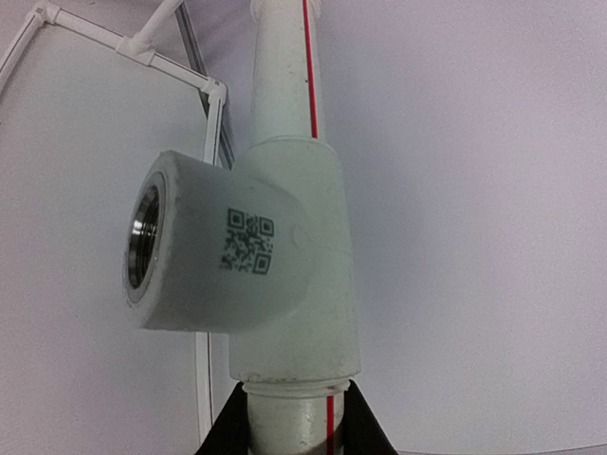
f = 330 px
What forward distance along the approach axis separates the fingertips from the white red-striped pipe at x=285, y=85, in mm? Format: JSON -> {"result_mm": 41}
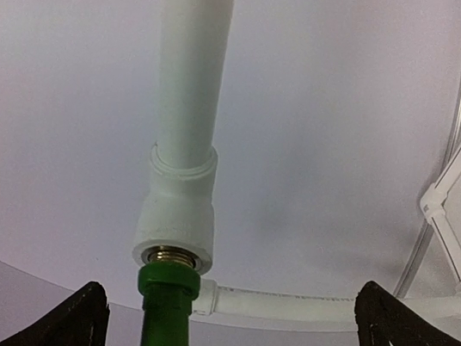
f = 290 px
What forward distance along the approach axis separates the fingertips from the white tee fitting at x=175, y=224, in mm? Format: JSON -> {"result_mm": 40}
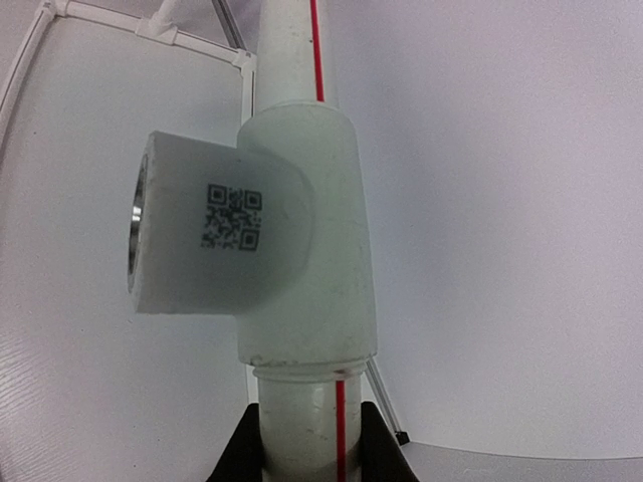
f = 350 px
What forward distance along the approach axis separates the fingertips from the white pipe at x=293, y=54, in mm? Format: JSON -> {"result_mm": 40}
